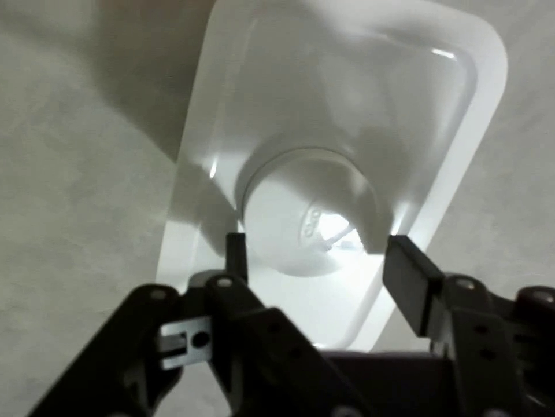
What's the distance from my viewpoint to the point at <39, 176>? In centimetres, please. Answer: 32.6 cm.
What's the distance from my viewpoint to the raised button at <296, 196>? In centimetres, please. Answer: 15.9 cm.
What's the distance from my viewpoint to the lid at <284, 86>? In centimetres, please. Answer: 15.0 cm.
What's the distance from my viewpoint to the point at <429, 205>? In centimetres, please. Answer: 17.5 cm.
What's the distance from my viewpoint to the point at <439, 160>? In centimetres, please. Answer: 16.7 cm.
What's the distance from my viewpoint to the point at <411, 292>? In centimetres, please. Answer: 14.9 cm.
